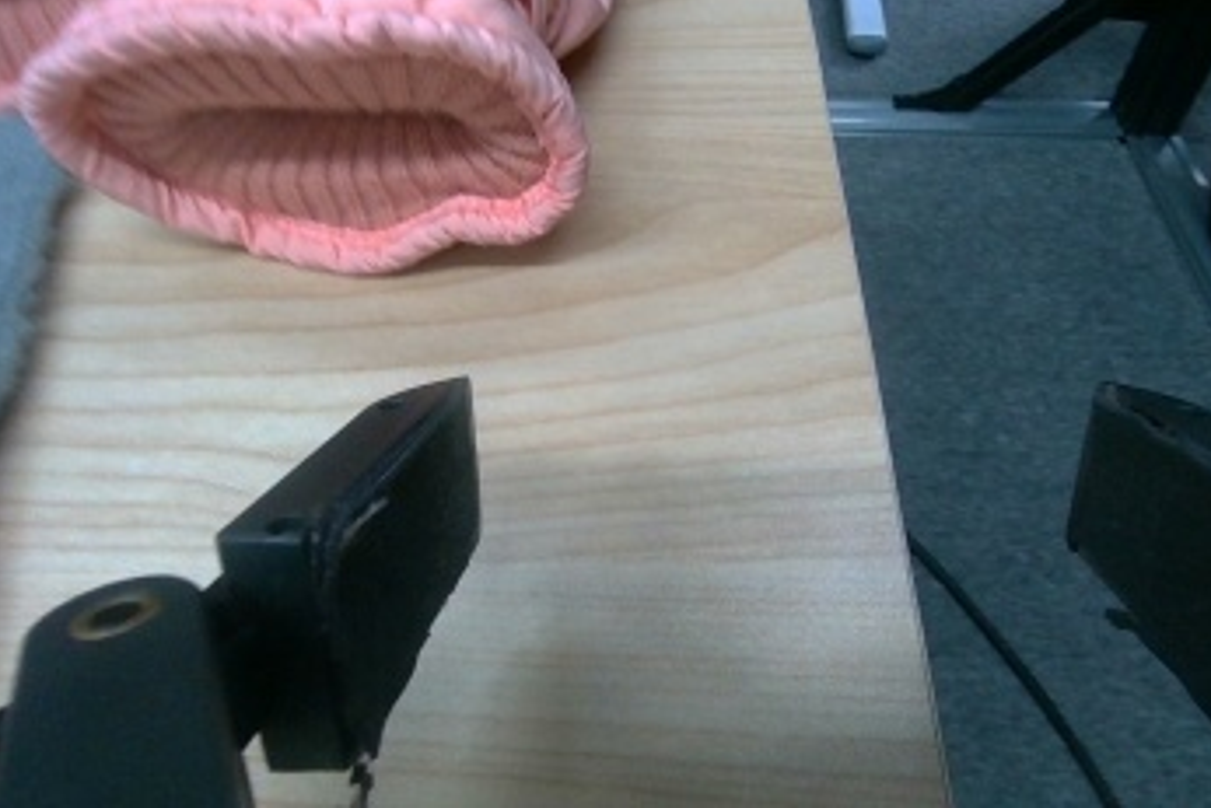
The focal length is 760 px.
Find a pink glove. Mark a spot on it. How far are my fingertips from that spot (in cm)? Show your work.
Where the fingertips would meet: pixel (758, 431), depth ≈ 11.2 cm
Pink glove: pixel (313, 148), depth ≈ 14.4 cm
Forward = object depth − fingertip depth = 14.4 − 11.2 = 3.2 cm
Right of the fingertips ≈ -8.2 cm
Down from the fingertips ≈ -5.2 cm
Distance = √(forward² + right² + down²) = √(3.2² + (-8.2)² + (-5.2)²) = 10.2 cm
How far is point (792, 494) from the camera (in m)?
0.13
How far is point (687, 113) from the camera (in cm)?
19.2
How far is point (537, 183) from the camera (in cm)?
14.3
